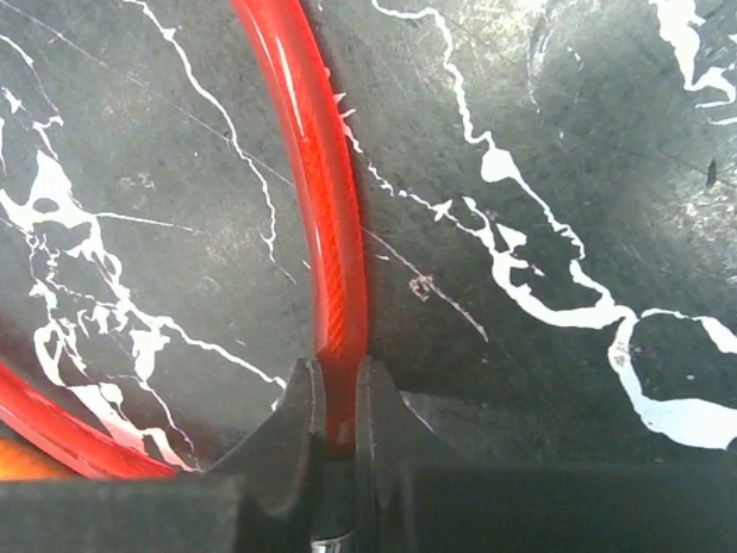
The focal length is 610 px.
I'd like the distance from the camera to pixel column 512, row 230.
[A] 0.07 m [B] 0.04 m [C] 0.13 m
C

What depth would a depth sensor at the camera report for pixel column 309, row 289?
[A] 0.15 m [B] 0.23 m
A

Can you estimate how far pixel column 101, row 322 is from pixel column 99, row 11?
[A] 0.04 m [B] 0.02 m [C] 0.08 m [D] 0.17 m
C

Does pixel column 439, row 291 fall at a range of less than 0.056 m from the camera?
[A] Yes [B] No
B

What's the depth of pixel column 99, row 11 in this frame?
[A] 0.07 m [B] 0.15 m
B

